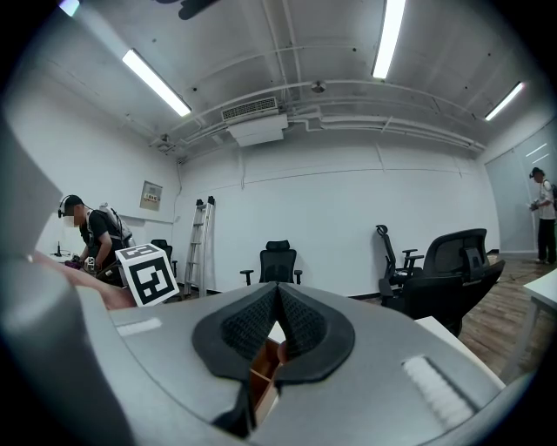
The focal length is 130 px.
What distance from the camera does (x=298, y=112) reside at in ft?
17.174

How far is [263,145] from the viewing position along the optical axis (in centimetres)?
748.4

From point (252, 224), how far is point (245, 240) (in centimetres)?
94.8

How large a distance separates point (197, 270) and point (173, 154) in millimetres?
8356

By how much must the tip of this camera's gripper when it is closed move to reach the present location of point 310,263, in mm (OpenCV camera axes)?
(1669, 1889, 5734)

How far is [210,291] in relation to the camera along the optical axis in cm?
681.5

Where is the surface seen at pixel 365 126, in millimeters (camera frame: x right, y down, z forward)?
(4496, -4664, 4875)

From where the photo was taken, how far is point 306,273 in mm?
5792

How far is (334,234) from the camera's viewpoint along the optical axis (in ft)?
18.977

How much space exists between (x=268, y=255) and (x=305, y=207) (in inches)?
113.44

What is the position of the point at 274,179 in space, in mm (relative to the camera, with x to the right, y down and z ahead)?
(9, -2262, 6936)

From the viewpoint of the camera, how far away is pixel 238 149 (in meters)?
7.788

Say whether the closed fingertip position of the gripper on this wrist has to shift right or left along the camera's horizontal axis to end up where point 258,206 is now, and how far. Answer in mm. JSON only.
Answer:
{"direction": "left", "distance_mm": 863}

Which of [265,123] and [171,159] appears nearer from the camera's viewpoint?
[265,123]

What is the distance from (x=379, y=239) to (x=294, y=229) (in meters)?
4.147

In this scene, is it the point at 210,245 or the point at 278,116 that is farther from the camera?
the point at 210,245

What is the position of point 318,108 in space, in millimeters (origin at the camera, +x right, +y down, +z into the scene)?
(2108, -5357, 4933)

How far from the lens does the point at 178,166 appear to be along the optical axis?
8472mm

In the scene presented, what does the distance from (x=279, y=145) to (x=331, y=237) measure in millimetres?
5890

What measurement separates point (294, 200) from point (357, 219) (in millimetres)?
3178

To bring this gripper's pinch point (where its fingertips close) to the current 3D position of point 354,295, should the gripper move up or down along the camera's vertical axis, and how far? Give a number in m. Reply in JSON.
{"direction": "down", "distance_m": 3.367}

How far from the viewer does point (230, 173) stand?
7.703 meters

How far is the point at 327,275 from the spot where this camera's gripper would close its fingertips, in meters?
6.435

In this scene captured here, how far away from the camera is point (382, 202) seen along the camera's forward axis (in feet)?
17.764

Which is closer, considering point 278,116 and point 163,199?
point 278,116
